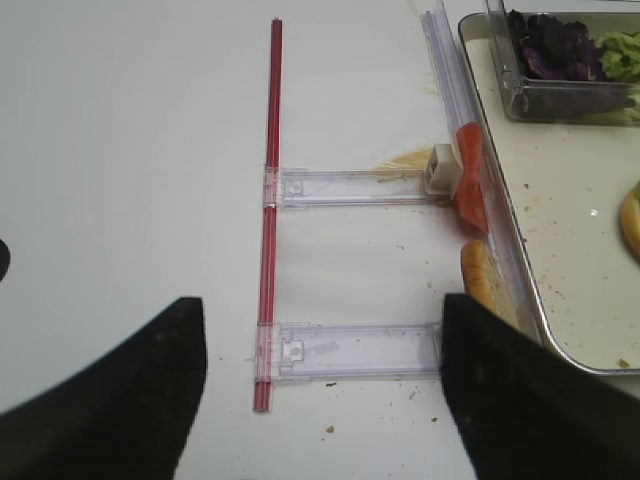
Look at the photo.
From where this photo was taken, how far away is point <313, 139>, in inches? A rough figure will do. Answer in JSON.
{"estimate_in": 17}
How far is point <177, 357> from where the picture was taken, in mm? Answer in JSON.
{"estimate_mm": 99}
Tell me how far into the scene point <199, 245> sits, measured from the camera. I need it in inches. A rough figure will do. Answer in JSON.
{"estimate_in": 15}
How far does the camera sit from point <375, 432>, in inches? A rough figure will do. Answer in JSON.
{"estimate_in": 12}
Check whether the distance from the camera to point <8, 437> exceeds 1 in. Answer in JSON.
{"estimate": true}
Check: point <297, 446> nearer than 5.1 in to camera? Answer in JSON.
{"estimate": false}
